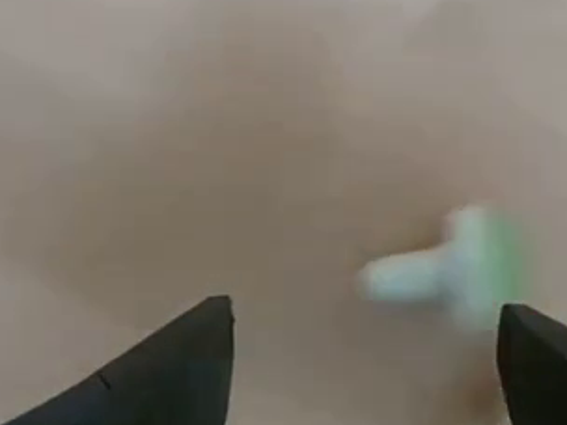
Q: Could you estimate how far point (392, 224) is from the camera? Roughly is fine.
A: 15cm.
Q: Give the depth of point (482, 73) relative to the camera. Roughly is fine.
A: 14cm.
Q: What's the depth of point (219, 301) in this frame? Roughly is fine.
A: 10cm.
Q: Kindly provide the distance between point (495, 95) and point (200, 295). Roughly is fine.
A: 9cm.
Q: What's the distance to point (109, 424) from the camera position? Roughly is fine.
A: 6cm.
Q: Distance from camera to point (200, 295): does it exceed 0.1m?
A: Yes.
